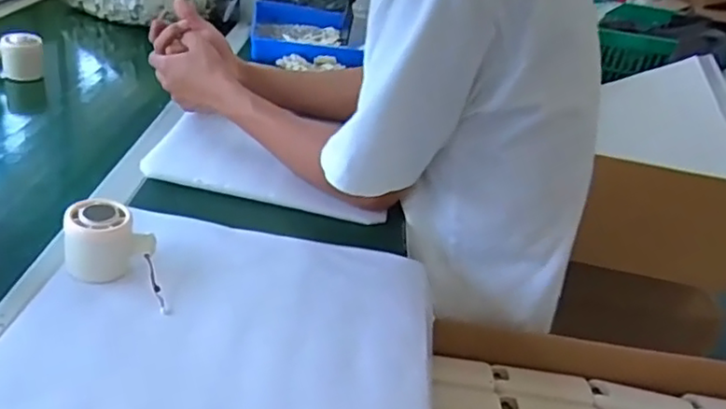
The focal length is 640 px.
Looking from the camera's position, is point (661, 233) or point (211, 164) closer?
point (211, 164)

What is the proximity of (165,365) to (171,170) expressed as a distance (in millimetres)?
293

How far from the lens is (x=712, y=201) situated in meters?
1.271

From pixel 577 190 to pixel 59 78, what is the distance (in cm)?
119.1

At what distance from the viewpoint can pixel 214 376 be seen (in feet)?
1.524

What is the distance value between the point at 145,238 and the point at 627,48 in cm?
150.0

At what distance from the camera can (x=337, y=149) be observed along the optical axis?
617 millimetres

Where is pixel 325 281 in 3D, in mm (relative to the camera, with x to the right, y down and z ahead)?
(-35, 71, 589)

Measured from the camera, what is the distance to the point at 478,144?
656 mm

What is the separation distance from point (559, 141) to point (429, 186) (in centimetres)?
14.4

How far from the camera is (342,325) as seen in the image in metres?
0.544

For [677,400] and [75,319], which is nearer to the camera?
[75,319]

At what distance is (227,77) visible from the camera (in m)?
0.772

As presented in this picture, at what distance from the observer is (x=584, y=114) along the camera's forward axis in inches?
26.54

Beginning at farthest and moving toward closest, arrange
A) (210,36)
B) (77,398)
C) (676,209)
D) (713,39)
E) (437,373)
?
(713,39) > (676,209) > (210,36) > (437,373) > (77,398)

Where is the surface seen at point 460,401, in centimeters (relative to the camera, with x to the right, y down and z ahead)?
(9.8, 20.1, 66.8)

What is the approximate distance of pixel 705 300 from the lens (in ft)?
4.289

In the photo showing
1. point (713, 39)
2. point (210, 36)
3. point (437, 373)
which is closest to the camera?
point (437, 373)

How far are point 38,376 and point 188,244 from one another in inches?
7.44

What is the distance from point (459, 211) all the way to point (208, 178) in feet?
0.922

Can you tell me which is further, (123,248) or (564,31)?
(564,31)

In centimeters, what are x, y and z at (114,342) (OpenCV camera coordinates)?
(-18.8, 10.4, 47.1)

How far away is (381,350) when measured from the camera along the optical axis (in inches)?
20.71
